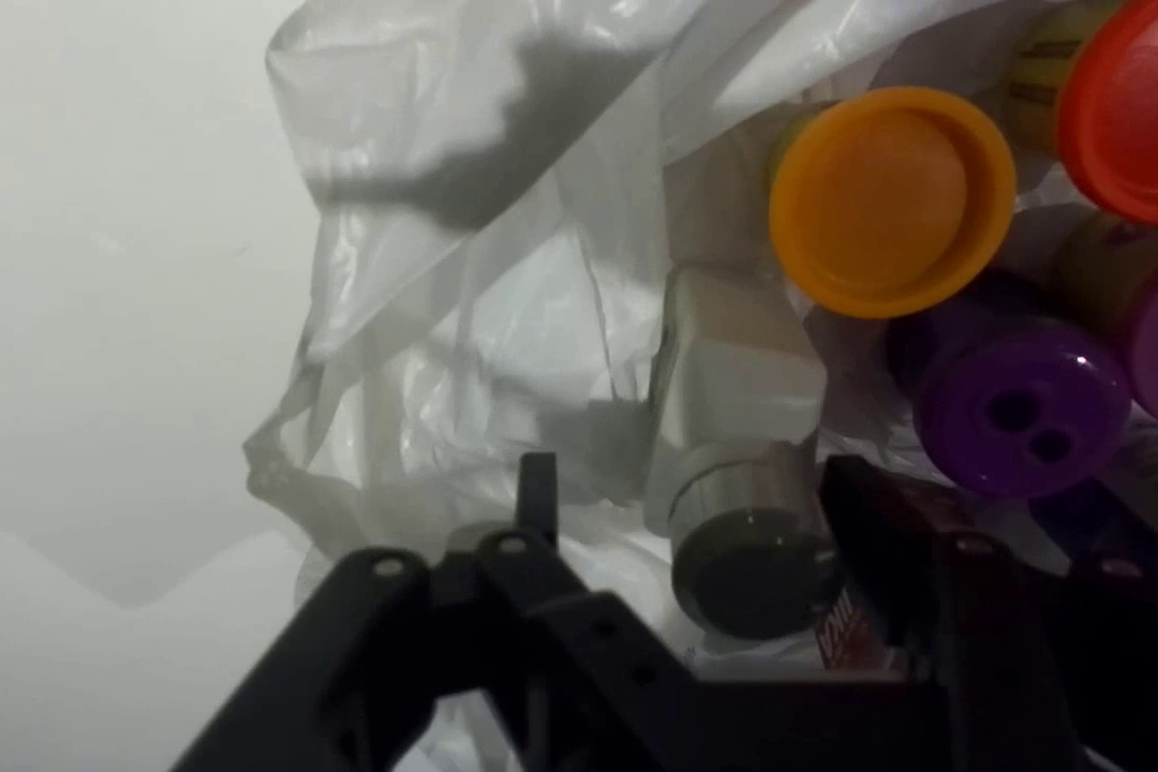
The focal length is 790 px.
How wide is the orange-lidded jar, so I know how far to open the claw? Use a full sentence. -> The orange-lidded jar has a width of 5.0 cm.
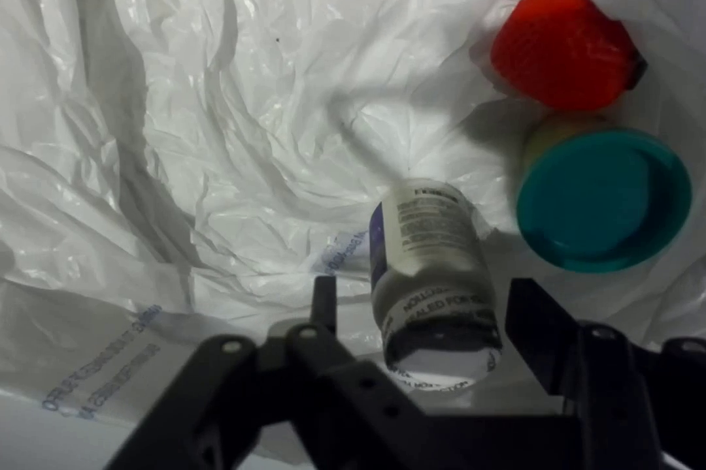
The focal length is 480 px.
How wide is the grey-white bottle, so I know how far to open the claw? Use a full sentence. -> The grey-white bottle has a width of 4.4 cm.
